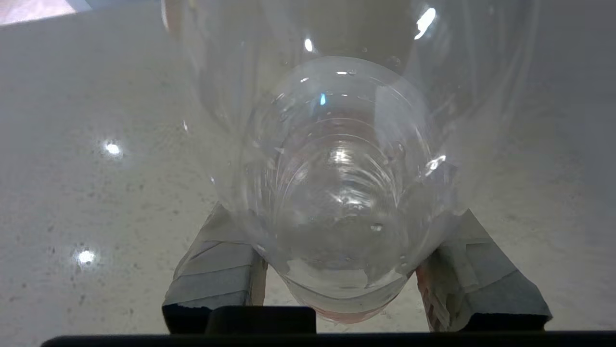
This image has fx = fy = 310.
- How far is the spot at x=92, y=16 from where the picture was taken? Answer in inches. Format: JSON
- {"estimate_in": 13.1}
- Now determine: the spot at x=533, y=152 or the spot at x=33, y=223, which is farther from the camera? Format: JSON
- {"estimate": "spot at x=33, y=223"}
- Am I right that the spot at x=506, y=214 is closer to the camera than the spot at x=66, y=139, or not? Format: JSON
- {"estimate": true}
- At what distance from the camera does the spot at x=599, y=113 appear? Answer in inches. Format: JSON
- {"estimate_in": 8.0}
- From where this photo was taken, how far away is the spot at x=593, y=177? Answer in inches. Format: JSON
- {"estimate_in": 7.3}
